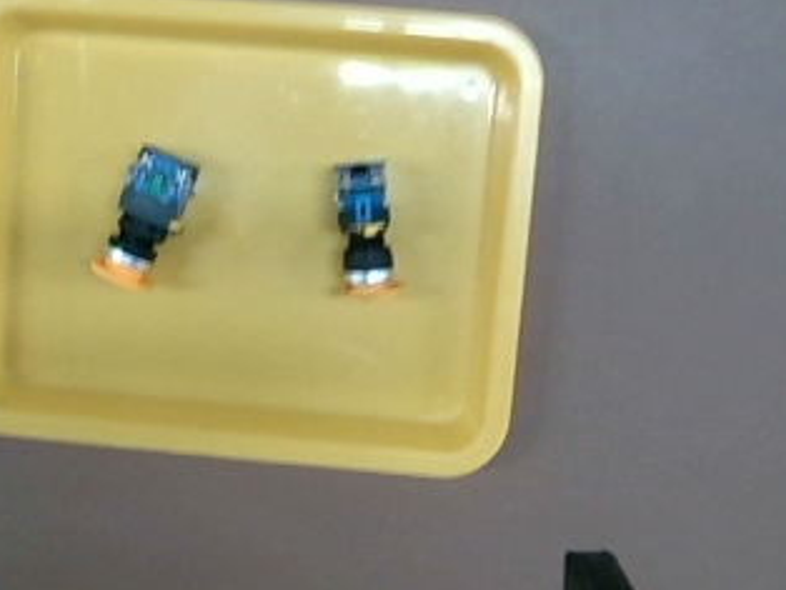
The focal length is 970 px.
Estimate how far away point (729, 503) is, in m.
0.576
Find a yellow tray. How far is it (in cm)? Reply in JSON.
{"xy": [246, 353], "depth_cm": 58.8}
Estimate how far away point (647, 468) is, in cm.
57.7
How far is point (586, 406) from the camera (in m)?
0.576
